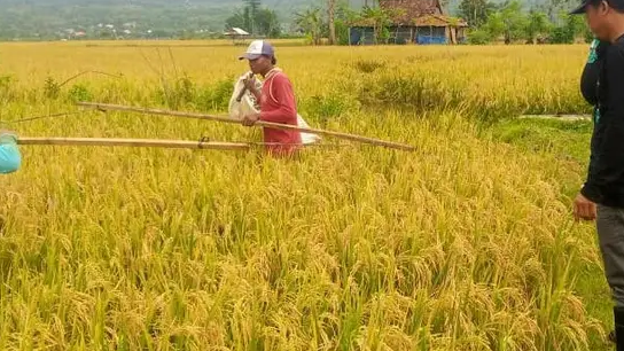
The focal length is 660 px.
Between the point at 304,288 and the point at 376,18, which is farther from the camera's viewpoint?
the point at 376,18

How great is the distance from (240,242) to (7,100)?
8723 millimetres

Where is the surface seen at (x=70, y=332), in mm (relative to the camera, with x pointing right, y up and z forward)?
(-921, -597, 2490)

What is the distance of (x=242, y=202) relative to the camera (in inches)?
153

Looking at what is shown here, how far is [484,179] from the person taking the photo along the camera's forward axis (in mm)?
4749

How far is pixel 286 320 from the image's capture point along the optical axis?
242 centimetres

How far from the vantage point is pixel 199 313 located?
7.92ft

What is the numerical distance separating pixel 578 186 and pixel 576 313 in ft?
11.4

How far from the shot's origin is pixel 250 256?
322 cm

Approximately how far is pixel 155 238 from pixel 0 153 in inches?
34.1

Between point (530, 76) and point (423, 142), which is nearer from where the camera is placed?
point (423, 142)

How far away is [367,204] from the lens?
12.5 ft

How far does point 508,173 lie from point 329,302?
9.25 ft

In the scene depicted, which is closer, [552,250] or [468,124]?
[552,250]

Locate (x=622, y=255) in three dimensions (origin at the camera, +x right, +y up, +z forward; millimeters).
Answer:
(1393, -357, 2985)

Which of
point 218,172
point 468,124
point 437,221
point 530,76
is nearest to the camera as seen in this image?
point 437,221

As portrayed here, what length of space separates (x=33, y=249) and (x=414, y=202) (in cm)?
215

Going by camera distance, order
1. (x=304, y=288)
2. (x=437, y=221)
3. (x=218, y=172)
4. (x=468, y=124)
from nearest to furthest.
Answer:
(x=304, y=288), (x=437, y=221), (x=218, y=172), (x=468, y=124)

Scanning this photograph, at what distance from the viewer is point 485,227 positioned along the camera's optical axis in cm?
376

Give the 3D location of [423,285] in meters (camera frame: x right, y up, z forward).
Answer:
(0.53, -0.52, 3.12)

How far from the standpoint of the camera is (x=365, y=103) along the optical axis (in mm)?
10093

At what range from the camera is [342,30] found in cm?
4670

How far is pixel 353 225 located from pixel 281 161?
5.37 feet
